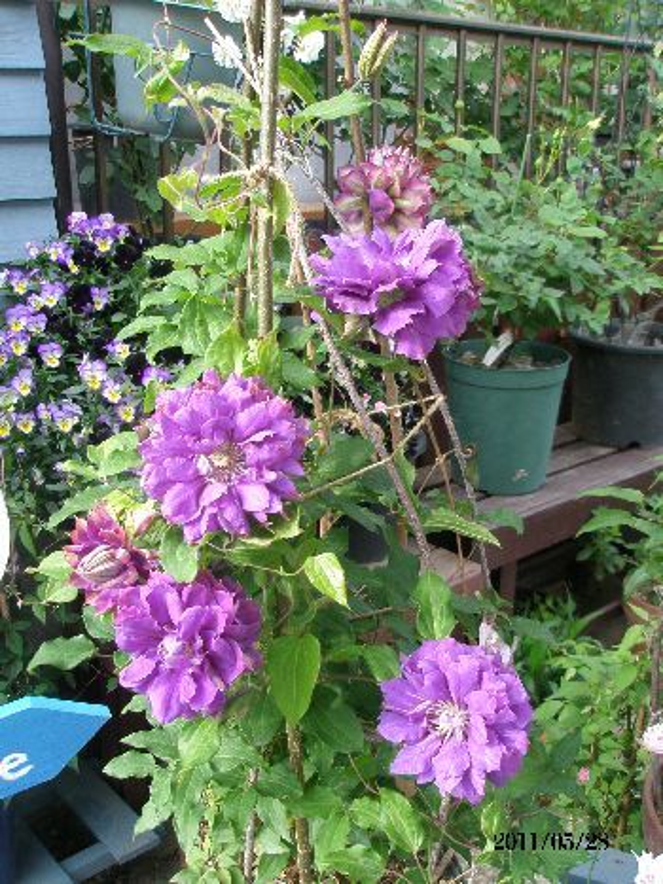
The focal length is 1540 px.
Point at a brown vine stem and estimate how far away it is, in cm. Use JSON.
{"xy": [358, 404], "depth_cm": 134.2}
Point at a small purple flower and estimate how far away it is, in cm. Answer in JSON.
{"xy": [222, 455], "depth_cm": 116.3}
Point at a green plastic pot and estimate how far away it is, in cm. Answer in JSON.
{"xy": [508, 413], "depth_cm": 267.3}
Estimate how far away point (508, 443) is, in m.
2.718
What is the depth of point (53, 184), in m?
2.321
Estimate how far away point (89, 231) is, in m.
2.179
